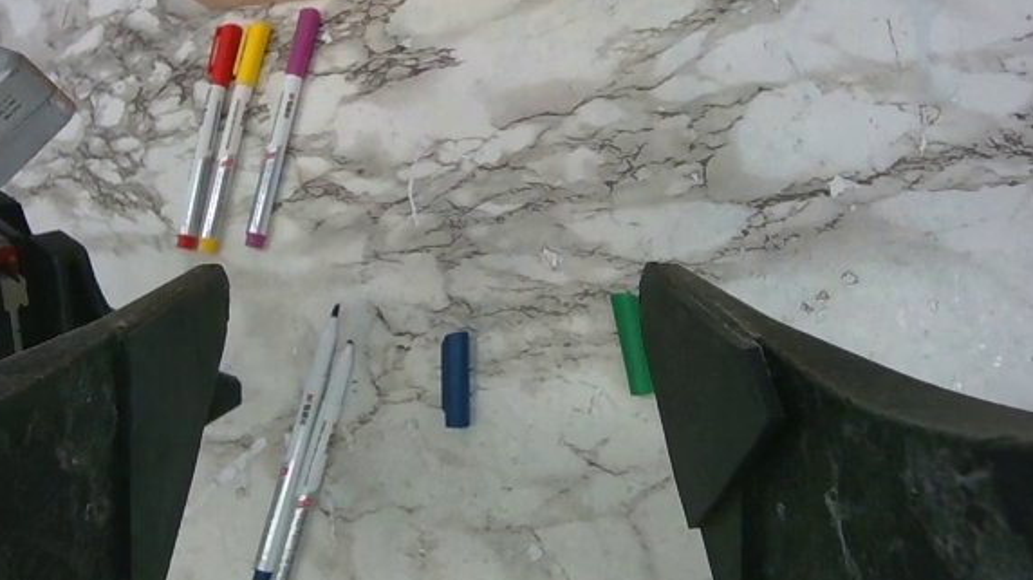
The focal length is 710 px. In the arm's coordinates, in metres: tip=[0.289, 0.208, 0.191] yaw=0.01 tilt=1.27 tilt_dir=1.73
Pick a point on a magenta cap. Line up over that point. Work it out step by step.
Magenta cap: pixel (307, 29)
Spot straight below the gripper: (624, 362)
Offset right in the picture ≈ -0.161 m
Offset up in the picture ≈ 0.194 m
Picture right, in the arm's axes = (cos(yaw), sin(yaw)) = (cos(0.01), sin(0.01)) = (1.000, 0.010)
Picture up, in the arm's axes = (-sin(yaw), cos(yaw)) = (-0.010, 1.000)
Move = offset right * picture right + offset up * picture up = -0.161 * (1.000, 0.010) + 0.194 * (-0.010, 1.000) = (-0.163, 0.192) m
Target = tip + move = (0.289, 0.208) + (-0.163, 0.192) = (0.126, 0.400) m
Length of the move = sqrt((-0.163)^2 + 0.192^2) = 0.252 m
Lined up to begin with (within 0.02 m)? 0.252 >= 0.02, so no
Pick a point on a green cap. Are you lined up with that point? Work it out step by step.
Green cap: pixel (625, 324)
Spot straight below the gripper: (624, 362)
Offset right in the picture ≈ 0.004 m
Offset up in the picture ≈ 0.014 m
Picture right, in the arm's axes = (cos(yaw), sin(yaw)) = (cos(0.01), sin(0.01)) = (1.000, 0.010)
Picture up, in the arm's axes = (-sin(yaw), cos(yaw)) = (-0.010, 1.000)
Move = offset right * picture right + offset up * picture up = 0.004 * (1.000, 0.010) + 0.014 * (-0.010, 1.000) = (0.004, 0.014) m
Target = tip + move = (0.289, 0.208) + (0.004, 0.014) = (0.293, 0.222) m
Length of the move = sqrt(0.004^2 + 0.014^2) = 0.015 m
Lined up (within 0.02 m)? 0.015 < 0.02, so yes
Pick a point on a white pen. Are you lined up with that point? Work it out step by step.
White pen: pixel (271, 544)
Spot straight below the gripper: (624, 362)
Offset right in the picture ≈ -0.174 m
Offset up in the picture ≈ -0.076 m
Picture right, in the arm's axes = (cos(yaw), sin(yaw)) = (cos(0.01), sin(0.01)) = (1.000, 0.010)
Picture up, in the arm's axes = (-sin(yaw), cos(yaw)) = (-0.010, 1.000)
Move = offset right * picture right + offset up * picture up = -0.174 * (1.000, 0.010) + (-0.076) * (-0.010, 1.000) = (-0.173, -0.078) m
Target = tip + move = (0.289, 0.208) + (-0.173, -0.078) = (0.116, 0.130) m
Length of the move = sqrt((-0.173)^2 + (-0.078)^2) = 0.190 m
Lined up (within 0.02 m)? 0.190 >= 0.02, so no
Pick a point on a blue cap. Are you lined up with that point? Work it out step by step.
Blue cap: pixel (456, 346)
Spot straight below the gripper: (624, 362)
Offset right in the picture ≈ -0.073 m
Offset up in the picture ≈ 0.010 m
Picture right, in the arm's axes = (cos(yaw), sin(yaw)) = (cos(0.01), sin(0.01)) = (1.000, 0.010)
Picture up, in the arm's axes = (-sin(yaw), cos(yaw)) = (-0.010, 1.000)
Move = offset right * picture right + offset up * picture up = -0.073 * (1.000, 0.010) + 0.010 * (-0.010, 1.000) = (-0.073, 0.009) m
Target = tip + move = (0.289, 0.208) + (-0.073, 0.009) = (0.216, 0.217) m
Length of the move = sqrt((-0.073)^2 + 0.009^2) = 0.074 m
Lined up (within 0.02 m)? 0.074 >= 0.02, so no
